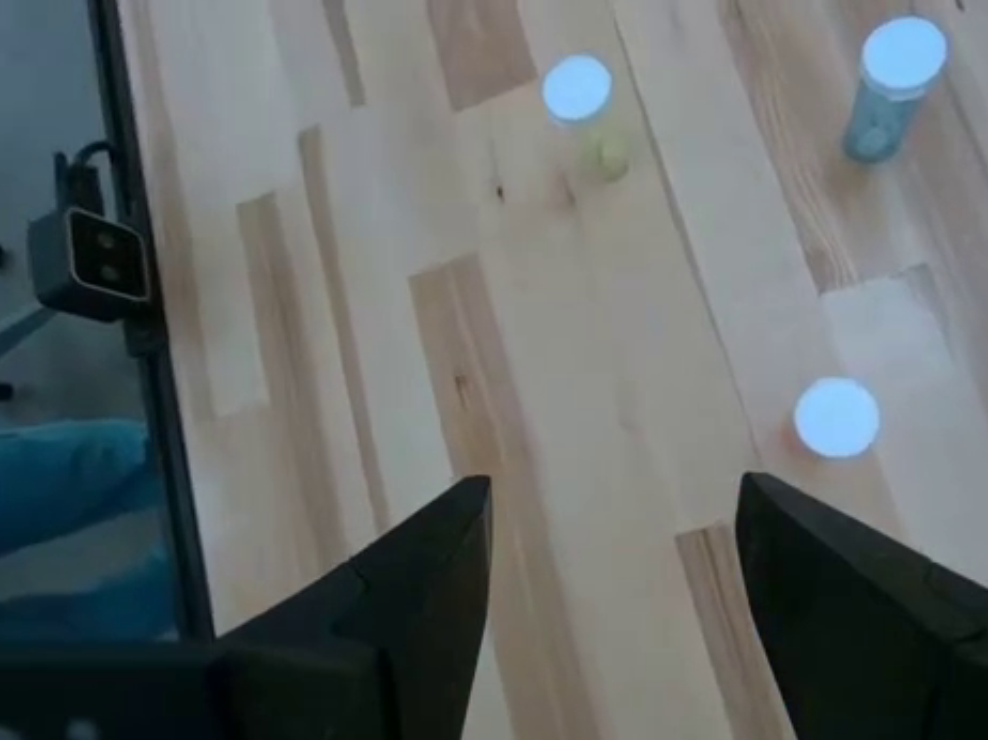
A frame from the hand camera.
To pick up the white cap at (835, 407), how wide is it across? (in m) Looks like 0.026m.
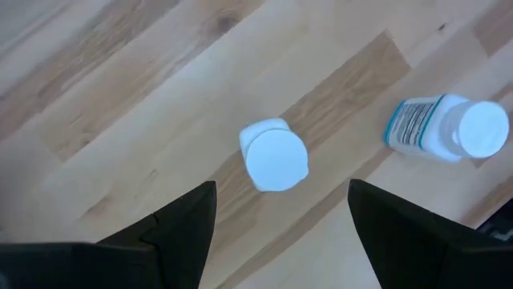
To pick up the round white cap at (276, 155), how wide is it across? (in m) Looks like 0.039m.
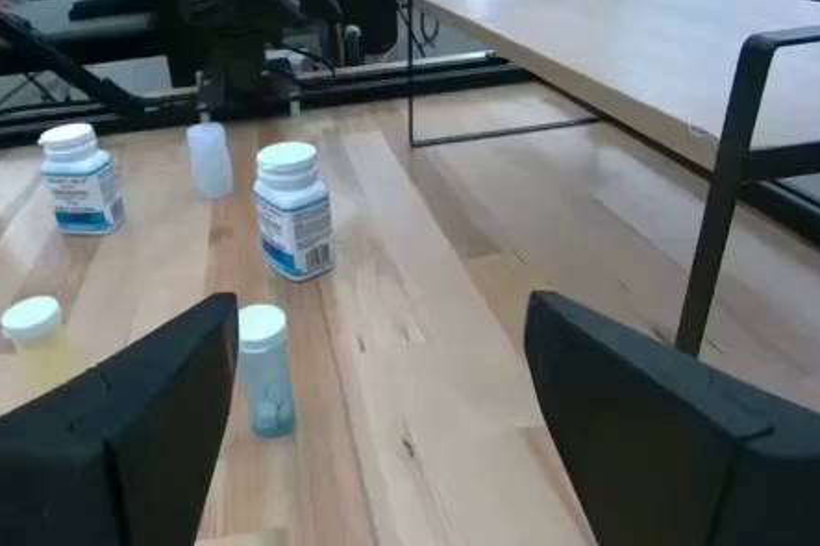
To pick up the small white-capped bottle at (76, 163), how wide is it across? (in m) Looks like 0.051m.
